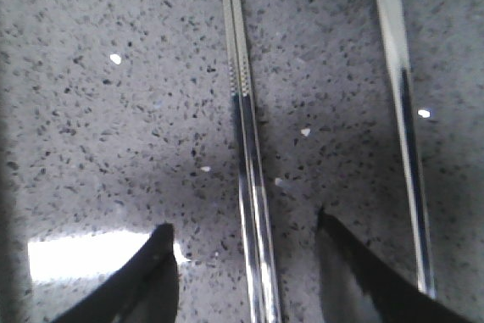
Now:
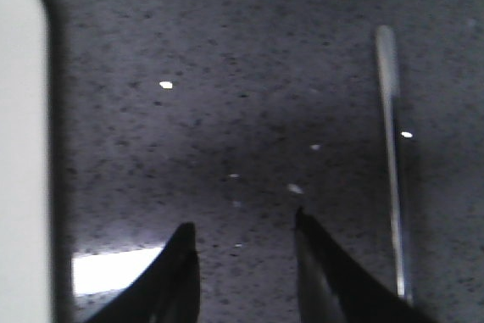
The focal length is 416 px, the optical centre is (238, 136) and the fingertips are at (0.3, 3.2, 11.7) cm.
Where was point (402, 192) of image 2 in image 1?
[421, 189]
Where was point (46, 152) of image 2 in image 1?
out of view
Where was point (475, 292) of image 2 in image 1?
out of view
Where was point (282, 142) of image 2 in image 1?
[263, 126]
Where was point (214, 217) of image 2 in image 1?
[185, 220]
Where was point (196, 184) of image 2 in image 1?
[160, 180]
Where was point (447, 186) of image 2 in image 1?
[482, 180]
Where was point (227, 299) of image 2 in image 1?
[206, 319]
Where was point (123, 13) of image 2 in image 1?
out of view
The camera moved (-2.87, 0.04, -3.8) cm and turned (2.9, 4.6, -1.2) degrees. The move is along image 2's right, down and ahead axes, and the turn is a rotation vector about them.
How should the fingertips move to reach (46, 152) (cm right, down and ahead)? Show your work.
Match in image 1: out of view, so can't triangulate
Depth: about 18.4 cm
Right of the camera = (x - centre x) * depth / focal length = (46 - 238) * 18.4 / 416 = -8.5 cm
Down from the camera = (y - centre y) * depth / focal length = (152 - 136) * 18.4 / 416 = 0.7 cm
From the fingertips = (right, down, depth) - fingertips = (-8.5, 0.7, 18.4) - (0.3, 3.2, 11.7) = (-8.8, -2.5, 6.7) cm
If I closed now, would that point be between the fingertips? no
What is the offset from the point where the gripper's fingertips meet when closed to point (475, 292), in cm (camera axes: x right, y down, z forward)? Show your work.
Match in image 1: out of view, so can't triangulate
Depth: about 20.6 cm
Right of the camera: about 11.6 cm
Down from the camera: about 7.6 cm
From the fingertips = (right, down, depth) - fingertips = (11.6, 7.6, 20.6) - (0.3, 3.2, 11.7) = (11.3, 4.4, 8.9) cm
If I closed now, would that point be between the fingertips? no
